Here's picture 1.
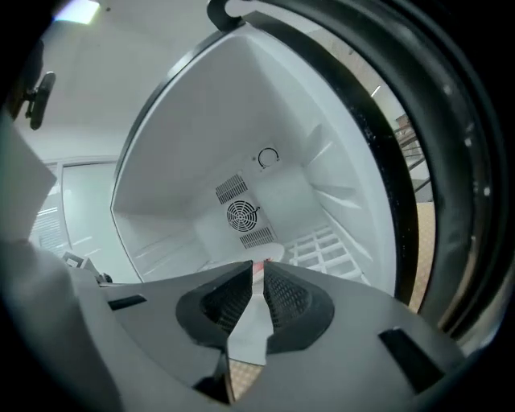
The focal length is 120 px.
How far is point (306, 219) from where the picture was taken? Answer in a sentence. It's roughly 25.8 cm from the lens.
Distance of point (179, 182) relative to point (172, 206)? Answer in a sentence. I get 11.3 cm.
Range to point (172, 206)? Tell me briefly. Depth: 31.0 cm.
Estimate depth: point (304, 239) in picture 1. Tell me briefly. Estimated at 20.9 cm.
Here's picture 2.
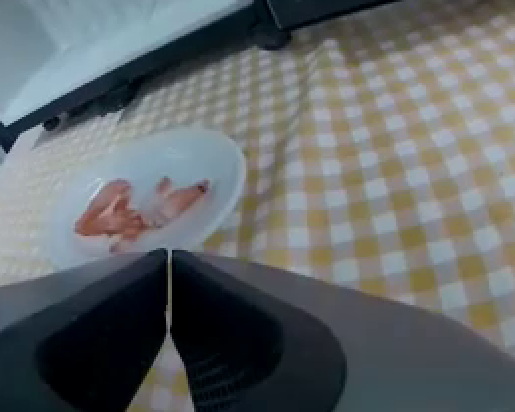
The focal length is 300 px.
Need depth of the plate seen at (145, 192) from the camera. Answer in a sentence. It's about 21.4 cm away.
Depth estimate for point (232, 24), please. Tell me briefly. Maybe 25.1 cm.
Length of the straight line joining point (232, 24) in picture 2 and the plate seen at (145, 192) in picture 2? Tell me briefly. About 17.9 cm, straight-line.
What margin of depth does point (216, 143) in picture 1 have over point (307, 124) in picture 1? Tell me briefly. Just about 11.2 cm.
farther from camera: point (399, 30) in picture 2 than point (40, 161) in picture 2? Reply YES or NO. NO
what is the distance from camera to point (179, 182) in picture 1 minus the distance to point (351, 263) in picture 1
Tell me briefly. 14.2 cm farther.
